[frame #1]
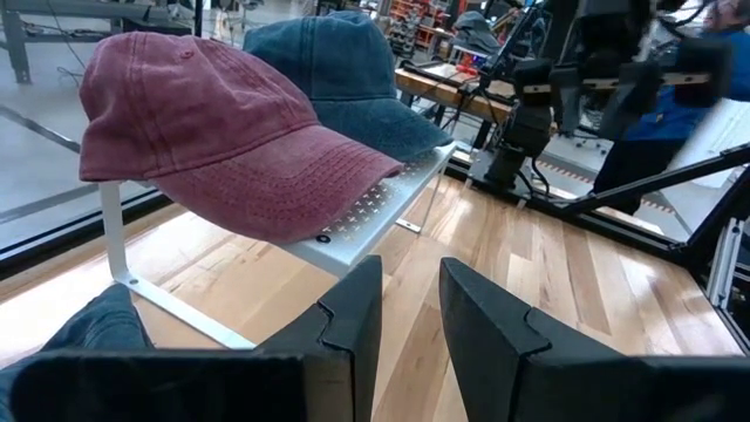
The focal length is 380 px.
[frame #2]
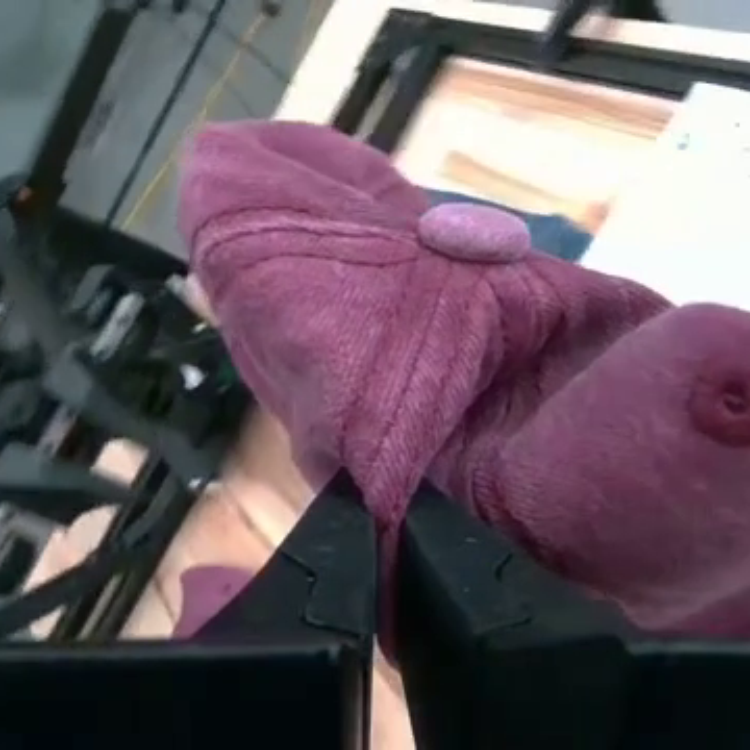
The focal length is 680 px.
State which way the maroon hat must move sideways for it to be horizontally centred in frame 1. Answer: Right.
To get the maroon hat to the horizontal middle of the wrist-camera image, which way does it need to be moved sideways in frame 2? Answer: Left.
